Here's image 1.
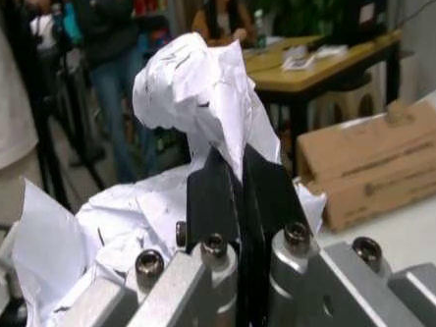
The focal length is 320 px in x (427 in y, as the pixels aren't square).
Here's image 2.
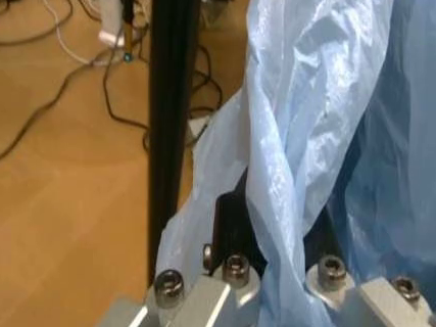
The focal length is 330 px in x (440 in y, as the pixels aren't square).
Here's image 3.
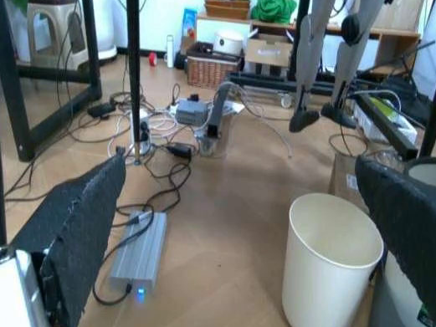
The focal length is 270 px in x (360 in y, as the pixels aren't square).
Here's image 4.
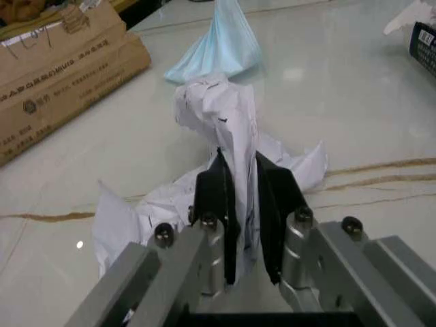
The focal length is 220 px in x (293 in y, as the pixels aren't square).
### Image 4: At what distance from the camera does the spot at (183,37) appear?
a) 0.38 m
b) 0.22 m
a) 0.38 m

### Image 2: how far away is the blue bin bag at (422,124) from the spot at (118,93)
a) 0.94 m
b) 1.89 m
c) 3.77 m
a) 0.94 m

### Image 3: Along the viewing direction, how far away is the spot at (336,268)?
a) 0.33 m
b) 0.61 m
b) 0.61 m

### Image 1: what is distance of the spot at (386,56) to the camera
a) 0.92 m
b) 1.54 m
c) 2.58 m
b) 1.54 m

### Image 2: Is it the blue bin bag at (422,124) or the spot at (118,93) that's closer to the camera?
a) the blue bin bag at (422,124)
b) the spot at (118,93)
a) the blue bin bag at (422,124)

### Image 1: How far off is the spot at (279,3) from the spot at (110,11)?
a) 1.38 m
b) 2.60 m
a) 1.38 m

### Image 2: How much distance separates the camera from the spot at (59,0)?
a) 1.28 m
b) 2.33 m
a) 1.28 m

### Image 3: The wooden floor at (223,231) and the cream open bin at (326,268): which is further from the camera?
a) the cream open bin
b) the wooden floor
b) the wooden floor

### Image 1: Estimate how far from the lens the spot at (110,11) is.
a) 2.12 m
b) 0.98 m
a) 2.12 m

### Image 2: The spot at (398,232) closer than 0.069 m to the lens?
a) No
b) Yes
a) No

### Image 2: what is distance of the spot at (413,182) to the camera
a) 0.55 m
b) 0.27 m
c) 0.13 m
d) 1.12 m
c) 0.13 m

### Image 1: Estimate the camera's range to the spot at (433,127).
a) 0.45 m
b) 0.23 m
a) 0.45 m

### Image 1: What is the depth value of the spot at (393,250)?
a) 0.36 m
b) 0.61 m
a) 0.36 m

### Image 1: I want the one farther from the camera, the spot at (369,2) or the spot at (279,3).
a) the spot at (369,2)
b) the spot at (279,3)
b) the spot at (279,3)

